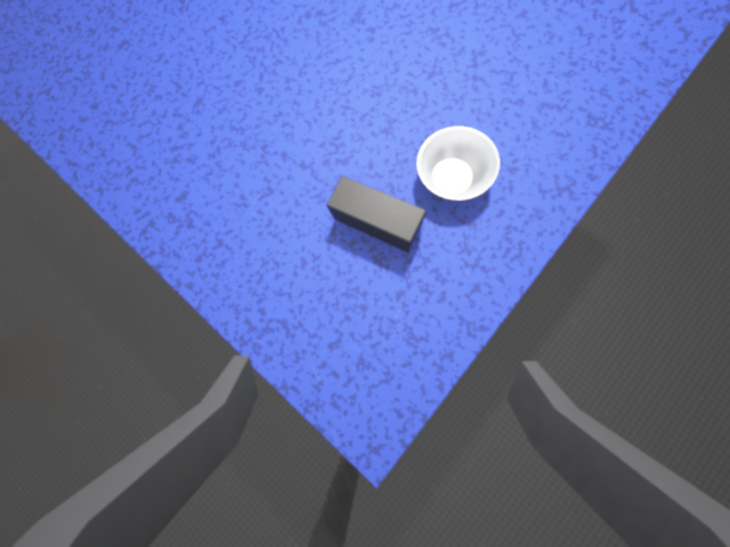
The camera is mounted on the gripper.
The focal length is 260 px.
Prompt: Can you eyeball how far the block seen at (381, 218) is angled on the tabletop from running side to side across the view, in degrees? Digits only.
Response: 27

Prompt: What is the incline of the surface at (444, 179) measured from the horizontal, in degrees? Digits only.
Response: 0

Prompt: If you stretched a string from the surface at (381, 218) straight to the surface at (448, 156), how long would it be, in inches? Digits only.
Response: 6

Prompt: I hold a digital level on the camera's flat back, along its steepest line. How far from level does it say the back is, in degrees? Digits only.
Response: 12

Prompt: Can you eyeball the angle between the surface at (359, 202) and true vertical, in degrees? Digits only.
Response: 90

